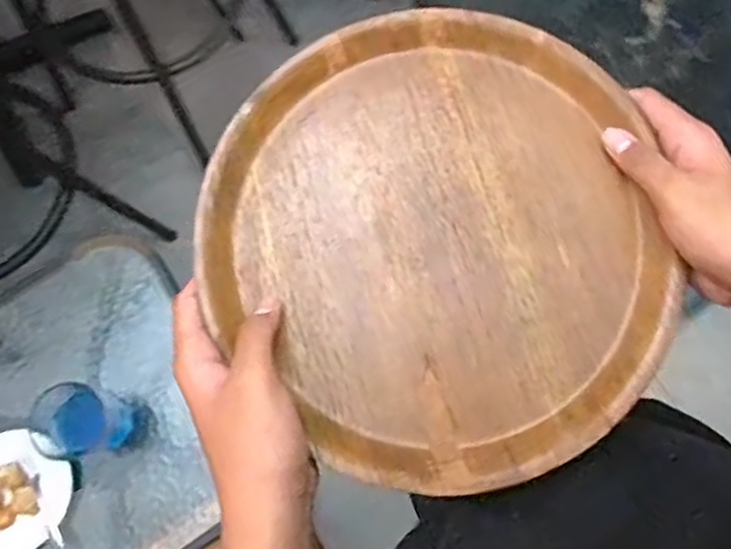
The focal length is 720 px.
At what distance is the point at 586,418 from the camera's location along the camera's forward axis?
16.46 inches

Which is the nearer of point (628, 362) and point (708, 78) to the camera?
point (628, 362)

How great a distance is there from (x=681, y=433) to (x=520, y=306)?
0.114 metres

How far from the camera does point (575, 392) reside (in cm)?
43.1

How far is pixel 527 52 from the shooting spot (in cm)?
46.0

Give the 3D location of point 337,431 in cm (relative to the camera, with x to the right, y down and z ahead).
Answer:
(-1.5, 9.0, 43.6)

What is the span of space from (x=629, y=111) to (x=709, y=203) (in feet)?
0.286

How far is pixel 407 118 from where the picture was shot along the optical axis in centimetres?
46.9

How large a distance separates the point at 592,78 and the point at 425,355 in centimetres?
20.8

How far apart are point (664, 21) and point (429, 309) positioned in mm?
874

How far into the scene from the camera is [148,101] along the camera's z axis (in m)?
1.569

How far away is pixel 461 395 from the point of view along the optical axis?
17.25 inches

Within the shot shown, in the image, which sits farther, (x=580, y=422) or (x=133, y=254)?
(x=133, y=254)

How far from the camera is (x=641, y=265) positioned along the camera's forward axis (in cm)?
43.7

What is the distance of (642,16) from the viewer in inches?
42.38

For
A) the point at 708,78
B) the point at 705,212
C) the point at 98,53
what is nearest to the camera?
the point at 705,212

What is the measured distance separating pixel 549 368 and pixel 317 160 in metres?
0.196

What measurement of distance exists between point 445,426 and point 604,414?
0.092 meters

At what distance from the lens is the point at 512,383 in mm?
437

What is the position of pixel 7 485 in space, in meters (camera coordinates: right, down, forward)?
(-0.453, 0.264, 0.984)

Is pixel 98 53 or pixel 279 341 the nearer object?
pixel 279 341

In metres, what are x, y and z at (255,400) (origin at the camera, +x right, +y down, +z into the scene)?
(-0.058, 0.066, 0.399)

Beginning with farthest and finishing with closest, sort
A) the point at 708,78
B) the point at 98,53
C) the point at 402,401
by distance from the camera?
the point at 98,53 > the point at 708,78 > the point at 402,401
